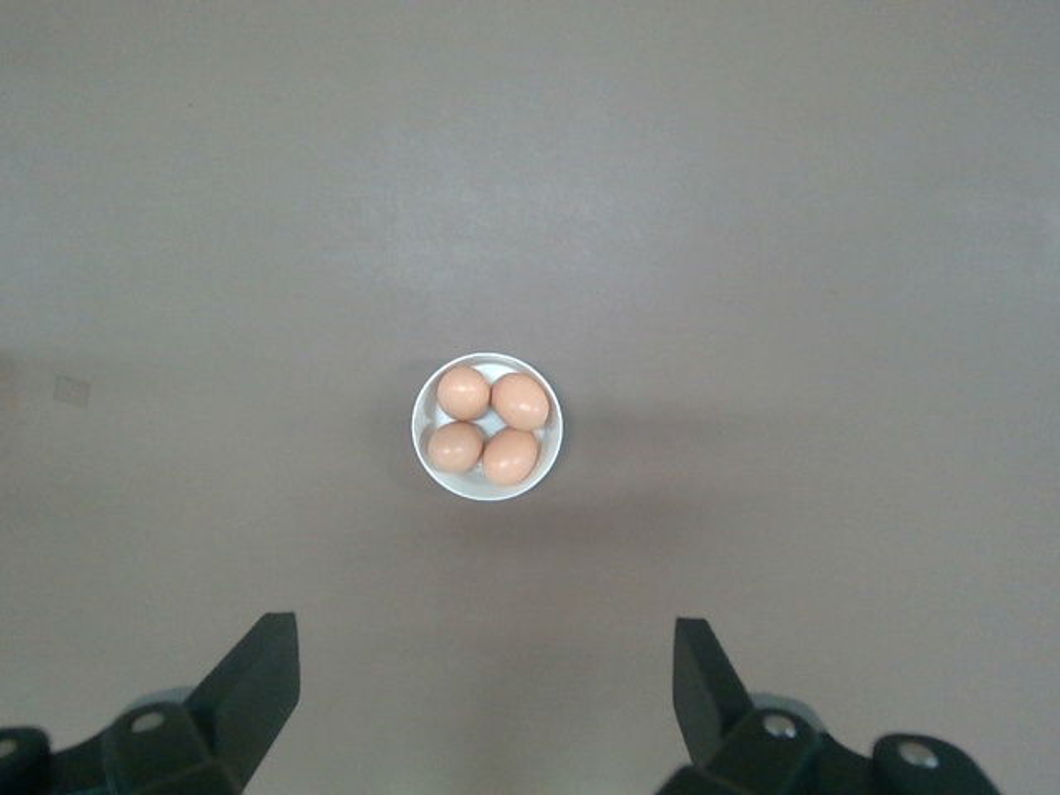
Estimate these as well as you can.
The real width of the orange-brown egg seen at (x=454, y=448) is roughly 4.2 cm.
The white bowl seen at (x=469, y=484) is approximately 12.2 cm in width.
The orange-brown egg seen at (x=454, y=448) appears at a camera distance of 50.8 cm.
The white bowl seen at (x=469, y=484) is at a depth of 53.3 cm.
